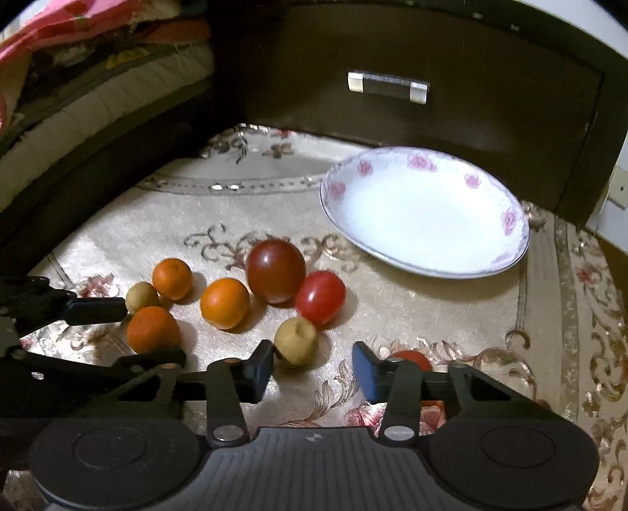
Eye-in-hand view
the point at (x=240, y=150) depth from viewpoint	36 centimeters.
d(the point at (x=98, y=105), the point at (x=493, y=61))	44 centimeters.
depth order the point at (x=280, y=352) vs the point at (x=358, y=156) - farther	The point at (x=358, y=156).
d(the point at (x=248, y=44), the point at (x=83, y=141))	25 centimeters.
